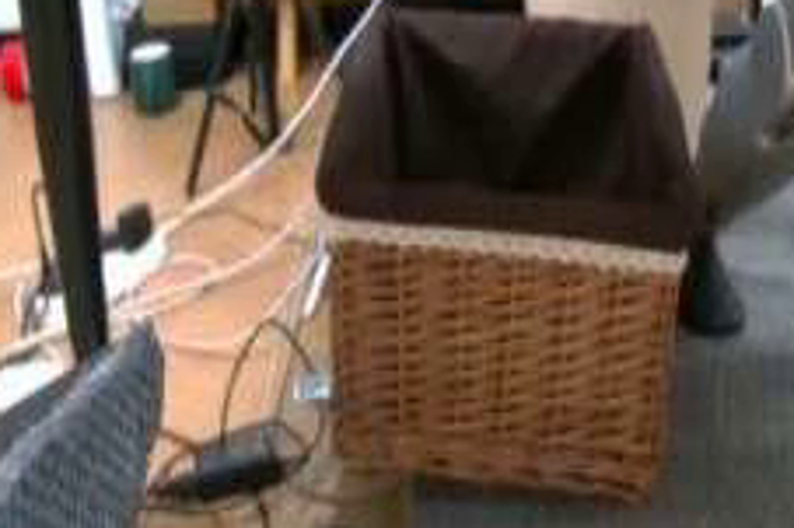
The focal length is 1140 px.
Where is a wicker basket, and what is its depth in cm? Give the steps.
Position in the image: (505, 358)
Opposite edges: (332, 342), (669, 376)
Apparent size = √((669 - 332)² + (376 - 342)²) = 339 px
Real size ≈ 29.4 cm
Distance = focal length × real size / apparent size = 1140 × 29.4 / 339 = 98.9 cm
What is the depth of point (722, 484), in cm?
104.8
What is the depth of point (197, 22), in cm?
234.0
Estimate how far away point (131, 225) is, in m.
1.702
